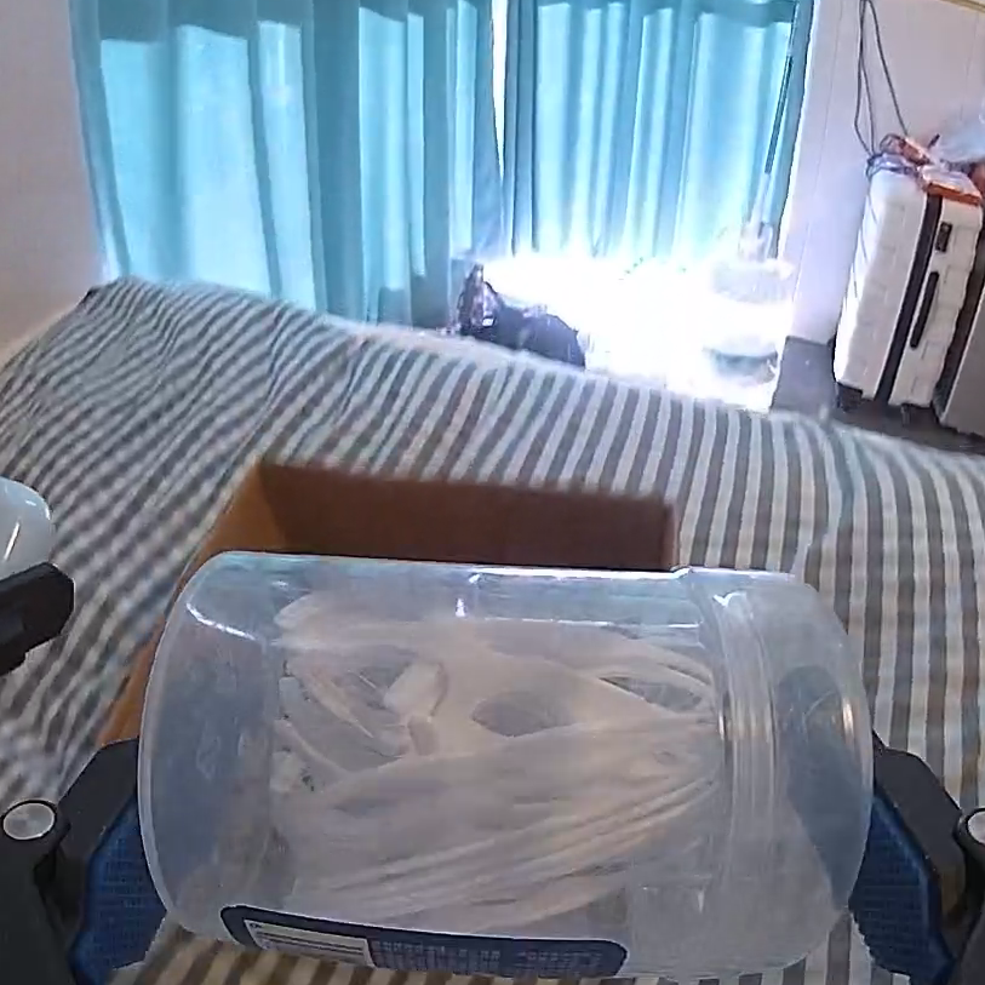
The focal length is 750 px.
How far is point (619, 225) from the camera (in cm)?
233.1
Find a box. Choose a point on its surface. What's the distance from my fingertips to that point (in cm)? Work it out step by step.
Where the fingertips would meet: pixel (519, 671), depth ≈ 12.9 cm
Box: pixel (439, 519), depth ≈ 37.6 cm
Forward = object depth - fingertip depth = 37.6 - 12.9 = 24.7 cm
Right of the fingertips ≈ -3.9 cm
Down from the fingertips ≈ -0.9 cm
Straight-line distance = √(forward² + right² + down²) = √(24.7² + (-3.9)² + (-0.9)²) = 25.0 cm
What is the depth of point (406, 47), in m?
1.532
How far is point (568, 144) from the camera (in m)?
2.214
